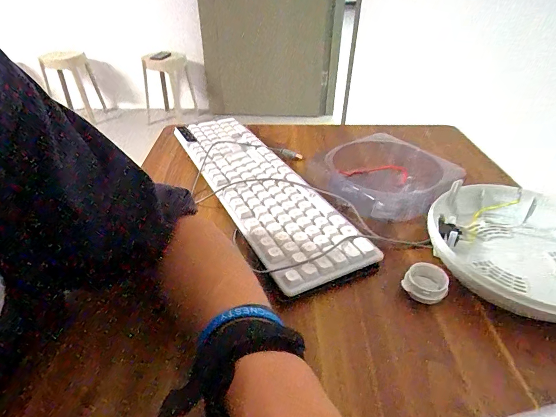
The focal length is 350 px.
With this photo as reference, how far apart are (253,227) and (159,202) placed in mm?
143

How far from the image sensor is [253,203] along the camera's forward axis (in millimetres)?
444

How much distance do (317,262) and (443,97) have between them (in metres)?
0.43

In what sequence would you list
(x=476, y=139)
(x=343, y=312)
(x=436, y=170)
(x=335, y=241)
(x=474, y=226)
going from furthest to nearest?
(x=476, y=139) > (x=436, y=170) > (x=474, y=226) > (x=335, y=241) > (x=343, y=312)

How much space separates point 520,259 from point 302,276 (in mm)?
257

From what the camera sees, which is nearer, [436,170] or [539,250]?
[539,250]

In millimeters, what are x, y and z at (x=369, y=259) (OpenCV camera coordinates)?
(99, 56, 376)

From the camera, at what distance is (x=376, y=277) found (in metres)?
0.37

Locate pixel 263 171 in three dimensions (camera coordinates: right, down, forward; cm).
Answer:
(-2.2, -5.5, 51.3)

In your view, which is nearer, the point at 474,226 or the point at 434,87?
the point at 474,226

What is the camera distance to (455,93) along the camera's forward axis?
1.970 feet

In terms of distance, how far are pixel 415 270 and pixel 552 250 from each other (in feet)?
0.59

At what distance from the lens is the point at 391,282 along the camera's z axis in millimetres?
362

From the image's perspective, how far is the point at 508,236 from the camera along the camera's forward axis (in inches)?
16.59

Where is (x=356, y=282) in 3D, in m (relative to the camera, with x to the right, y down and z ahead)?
(0.081, 0.077, 0.361)

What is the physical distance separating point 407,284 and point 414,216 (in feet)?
0.39

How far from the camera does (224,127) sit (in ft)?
2.09

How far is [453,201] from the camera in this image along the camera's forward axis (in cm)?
44.6

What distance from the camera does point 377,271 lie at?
1.227ft

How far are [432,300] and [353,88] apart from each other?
19.70 inches

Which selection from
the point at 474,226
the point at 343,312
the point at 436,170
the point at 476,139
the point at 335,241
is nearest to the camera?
the point at 343,312

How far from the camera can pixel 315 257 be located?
0.36 meters

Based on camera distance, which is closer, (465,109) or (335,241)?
(335,241)
